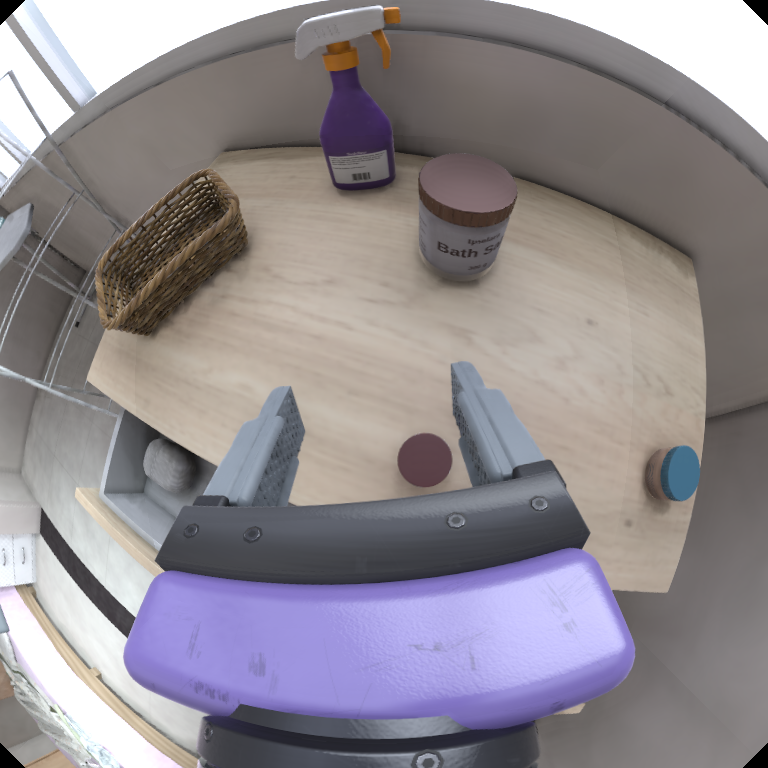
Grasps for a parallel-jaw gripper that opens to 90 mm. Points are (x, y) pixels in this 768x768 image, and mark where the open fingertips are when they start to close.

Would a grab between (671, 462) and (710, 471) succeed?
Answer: No

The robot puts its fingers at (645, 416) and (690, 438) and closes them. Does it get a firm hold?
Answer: No

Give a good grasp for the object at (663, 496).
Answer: [[661, 510], [665, 437]]

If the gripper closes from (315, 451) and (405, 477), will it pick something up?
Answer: No

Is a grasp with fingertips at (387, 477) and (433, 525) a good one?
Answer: No

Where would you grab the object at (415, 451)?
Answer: [[413, 423], [434, 497]]

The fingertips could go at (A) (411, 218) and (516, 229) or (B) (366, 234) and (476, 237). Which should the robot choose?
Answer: A

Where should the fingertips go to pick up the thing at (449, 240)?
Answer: [[413, 197], [514, 216]]

